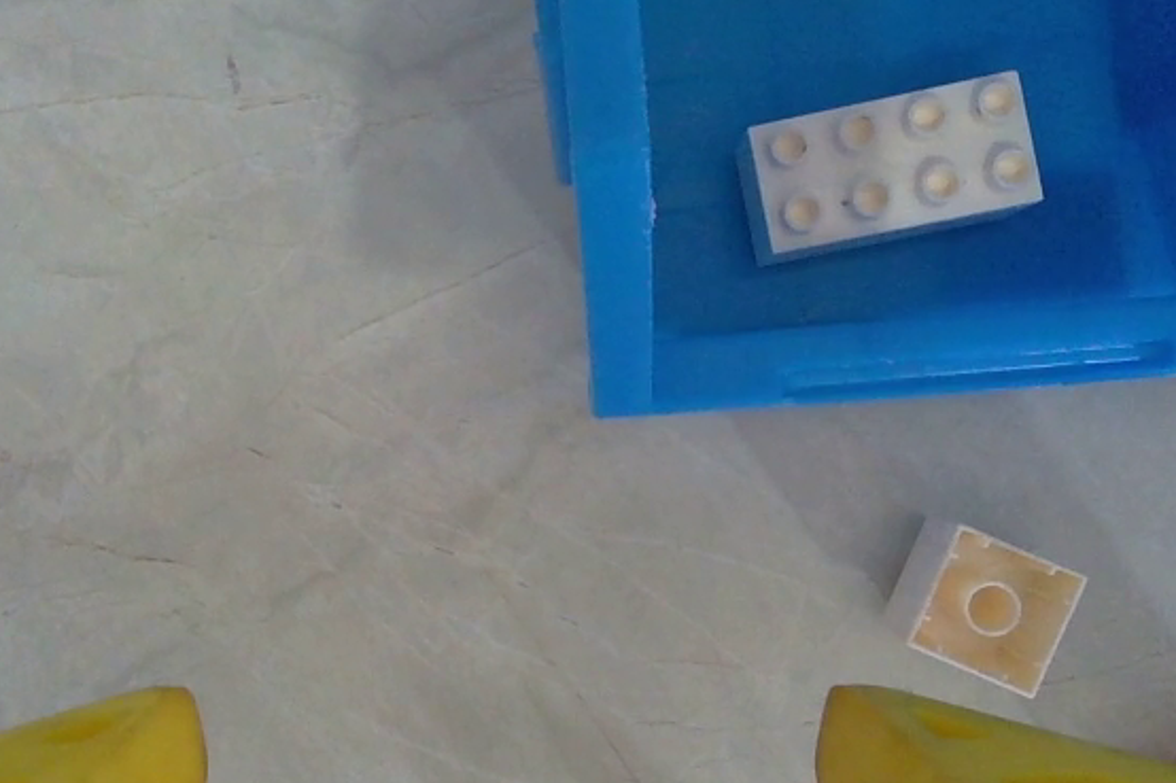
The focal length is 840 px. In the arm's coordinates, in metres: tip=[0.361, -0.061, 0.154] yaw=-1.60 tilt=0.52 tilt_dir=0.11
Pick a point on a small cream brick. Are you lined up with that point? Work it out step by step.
Small cream brick: pixel (986, 610)
Where the gripper would land: (544, 576)
Offset right in the picture ~ 0.105 m
Offset up in the picture ~ -0.006 m
Picture right, in the arm's axes = (cos(yaw), sin(yaw)) = (cos(-1.60), sin(-1.60)) = (-0.029, -1.000)
Picture up, in the arm's axes = (-sin(yaw), cos(yaw)) = (1.000, -0.029)
Move = offset right * picture right + offset up * picture up = 0.105 * (-0.029, -1.000) + (-0.006) * (1.000, -0.029) = (-0.009, -0.105) m
Target = tip + move = (0.361, -0.061) + (-0.009, -0.105) = (0.352, -0.166) m
Length of the move = sqrt((-0.009)**2 + (-0.105)**2) = 0.105 m
Lined up (within 0.02 m)? 0.105 >= 0.02, so no
